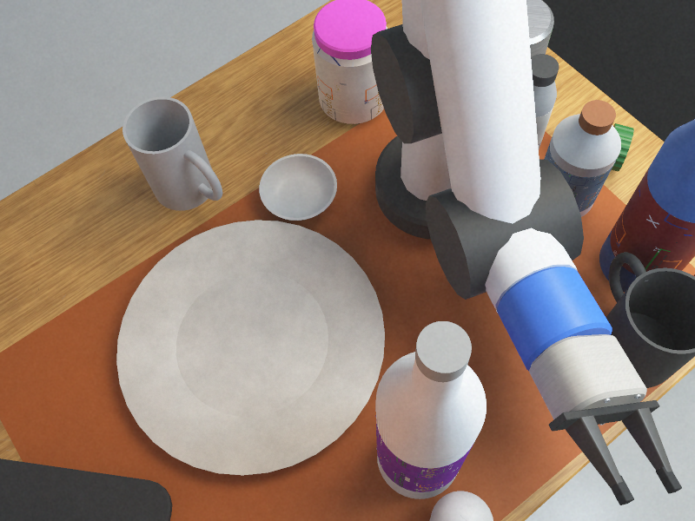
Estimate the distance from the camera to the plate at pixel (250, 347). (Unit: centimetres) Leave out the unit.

71.5

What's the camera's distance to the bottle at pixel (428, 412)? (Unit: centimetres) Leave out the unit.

45.2

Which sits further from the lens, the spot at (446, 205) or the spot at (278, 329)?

spot at (278, 329)

